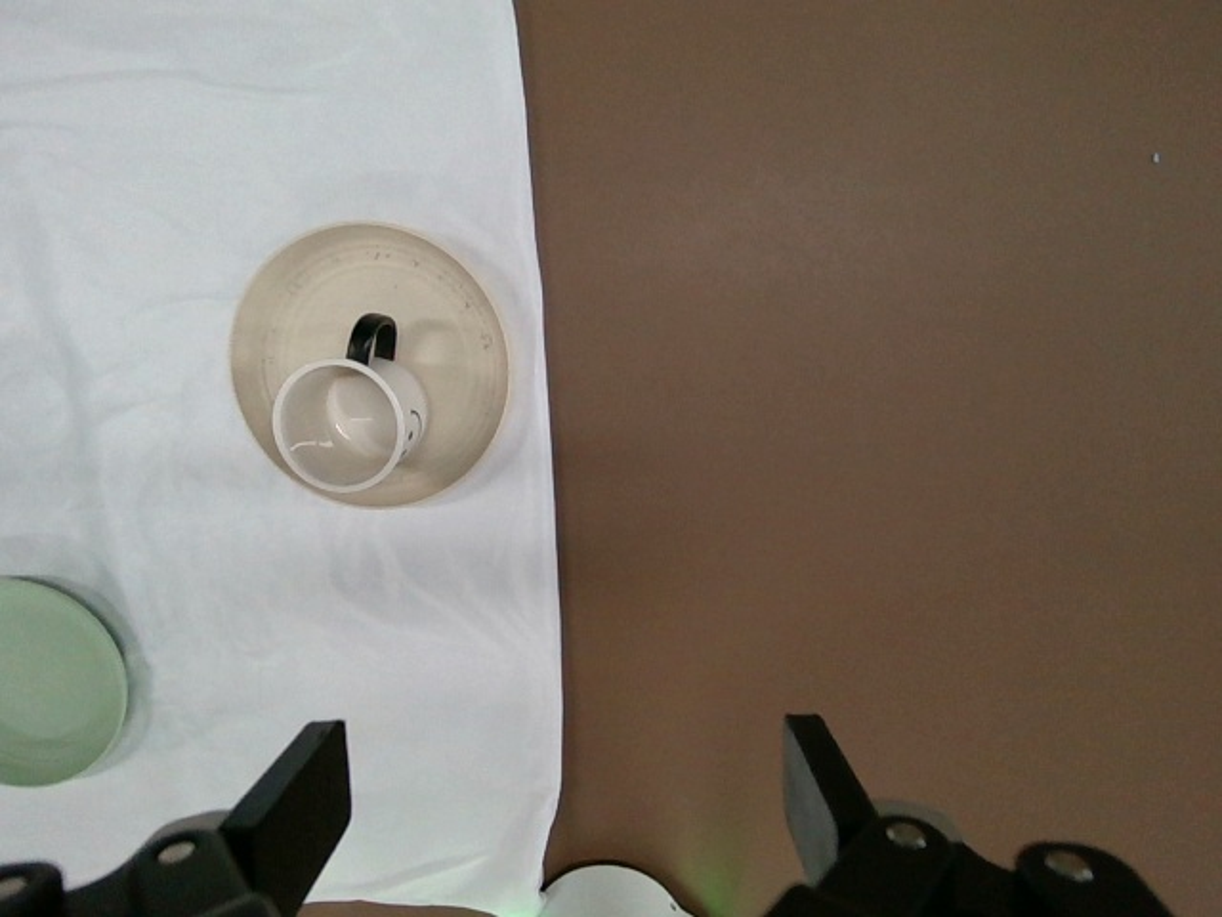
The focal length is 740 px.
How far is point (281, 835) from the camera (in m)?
0.118
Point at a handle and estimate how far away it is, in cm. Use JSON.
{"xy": [375, 335], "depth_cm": 53.3}
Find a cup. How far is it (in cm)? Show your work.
Position in the image: (350, 415)
Endpoints: (288, 466), (407, 370)
Apparent span = √((407 − 288)² + (466 − 370)²) = 153 px
True span ≈ 11.3 cm
Depth = focal length × true span ÷ apparent span = 740 × 11.3 ÷ 153 = 54.7 cm
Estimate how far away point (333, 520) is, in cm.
62.8
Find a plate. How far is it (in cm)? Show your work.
Position in the image: (346, 272)
Endpoints: (370, 224), (370, 505)
Apparent span = 505 − 224 = 281 px
True span ≈ 22.4 cm
Depth = focal length × true span ÷ apparent span = 740 × 22.4 ÷ 281 = 59.0 cm
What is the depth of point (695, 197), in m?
0.571
